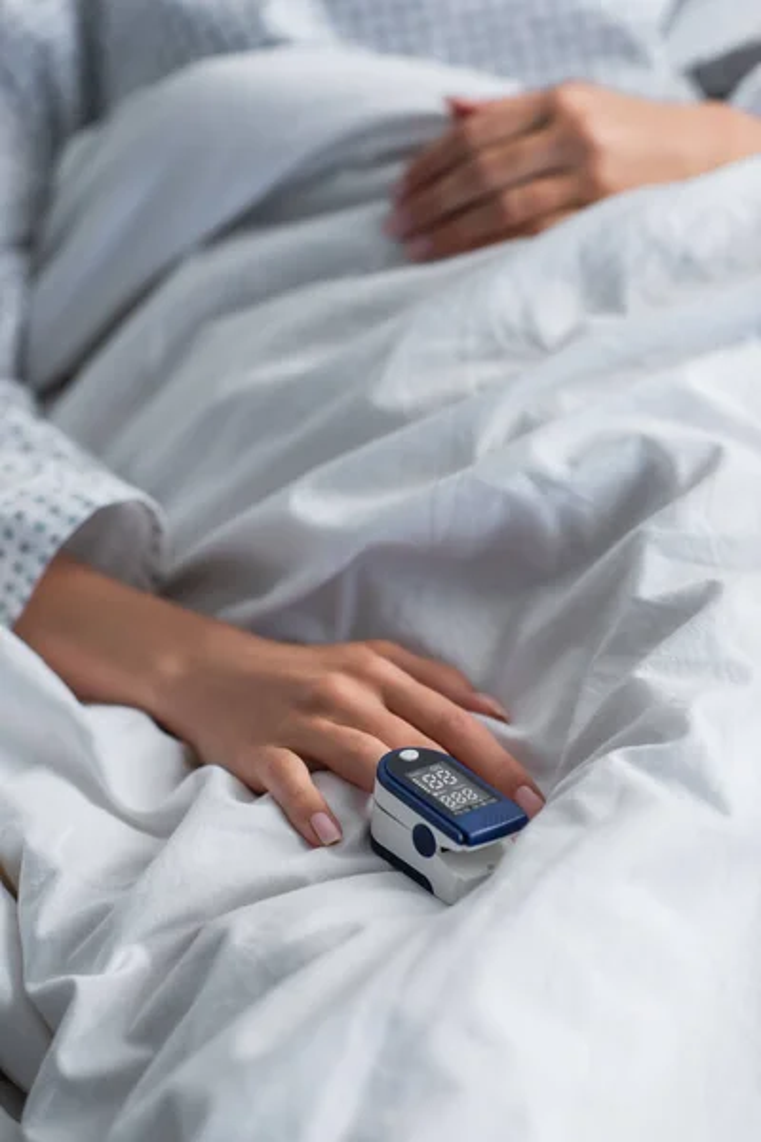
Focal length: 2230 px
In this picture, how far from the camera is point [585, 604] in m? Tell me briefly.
Roughly 0.761 metres from the viewpoint.
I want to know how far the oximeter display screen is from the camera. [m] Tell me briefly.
About 0.692 metres from the camera.
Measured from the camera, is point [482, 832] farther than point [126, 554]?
no
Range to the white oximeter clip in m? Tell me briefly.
The depth is 0.673 metres.
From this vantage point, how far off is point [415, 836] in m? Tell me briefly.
Close to 0.681 metres.
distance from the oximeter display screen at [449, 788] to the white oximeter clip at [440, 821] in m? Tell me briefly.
0.021 metres or so.
